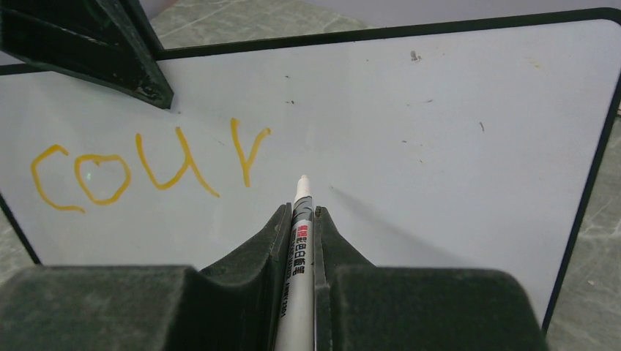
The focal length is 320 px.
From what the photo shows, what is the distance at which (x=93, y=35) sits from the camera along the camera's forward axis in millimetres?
175

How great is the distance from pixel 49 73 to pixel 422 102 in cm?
24.4

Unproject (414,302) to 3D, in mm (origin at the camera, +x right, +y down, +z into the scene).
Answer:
(10, 13, 32)

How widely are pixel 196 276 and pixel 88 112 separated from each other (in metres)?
0.230

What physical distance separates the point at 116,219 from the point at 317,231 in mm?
202

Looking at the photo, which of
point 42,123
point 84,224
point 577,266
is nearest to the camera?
point 42,123

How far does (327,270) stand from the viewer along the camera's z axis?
7.7cm

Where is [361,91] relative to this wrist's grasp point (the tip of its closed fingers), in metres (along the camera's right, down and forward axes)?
(0.035, -0.072, 0.055)

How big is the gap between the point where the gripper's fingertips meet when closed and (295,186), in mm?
80

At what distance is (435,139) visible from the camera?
21.4 cm

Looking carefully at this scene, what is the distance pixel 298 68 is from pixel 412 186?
11.4 centimetres

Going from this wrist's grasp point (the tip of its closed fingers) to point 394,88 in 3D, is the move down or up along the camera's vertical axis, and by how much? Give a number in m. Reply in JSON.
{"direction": "up", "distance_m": 0.073}

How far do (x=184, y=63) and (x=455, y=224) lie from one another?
21.9cm

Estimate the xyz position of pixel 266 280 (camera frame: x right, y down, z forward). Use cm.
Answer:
(-1.2, 2.5, 7.5)

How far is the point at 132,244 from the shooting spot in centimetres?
24.7

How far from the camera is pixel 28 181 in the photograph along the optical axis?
9.19 inches

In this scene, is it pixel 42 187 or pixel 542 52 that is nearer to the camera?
pixel 542 52

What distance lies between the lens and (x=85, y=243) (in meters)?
0.251

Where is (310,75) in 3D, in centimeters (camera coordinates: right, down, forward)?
(-0.4, -6.3, 20.2)

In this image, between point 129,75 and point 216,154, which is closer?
point 129,75

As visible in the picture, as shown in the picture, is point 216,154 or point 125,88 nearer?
point 125,88

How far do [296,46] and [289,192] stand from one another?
0.099 m

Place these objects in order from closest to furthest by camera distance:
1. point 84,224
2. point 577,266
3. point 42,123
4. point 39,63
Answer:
point 39,63
point 42,123
point 84,224
point 577,266

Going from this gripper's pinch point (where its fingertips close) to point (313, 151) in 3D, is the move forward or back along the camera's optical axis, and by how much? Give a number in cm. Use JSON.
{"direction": "forward", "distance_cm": 6.9}

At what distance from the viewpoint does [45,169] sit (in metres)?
0.229

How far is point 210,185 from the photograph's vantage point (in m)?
0.229

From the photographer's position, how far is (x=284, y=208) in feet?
0.471
